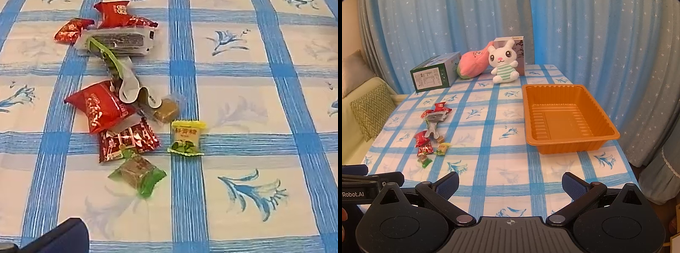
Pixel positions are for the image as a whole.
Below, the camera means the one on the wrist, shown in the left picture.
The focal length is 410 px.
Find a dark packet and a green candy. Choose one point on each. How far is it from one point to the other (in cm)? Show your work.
Dark packet: pixel (119, 42), depth ≈ 44.3 cm
Green candy: pixel (138, 174), depth ≈ 32.8 cm
Gap across the image ≈ 14.1 cm
Depth gap = 44.3 - 32.8 = 11.5 cm
Distance = √(gap across the image² + depth gap²) = √(14.1² + 11.5²) = 18.2 cm
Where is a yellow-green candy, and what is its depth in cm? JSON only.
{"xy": [187, 137], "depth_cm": 36.6}
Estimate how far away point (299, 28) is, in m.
0.539
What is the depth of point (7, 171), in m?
0.328
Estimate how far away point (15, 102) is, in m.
0.389
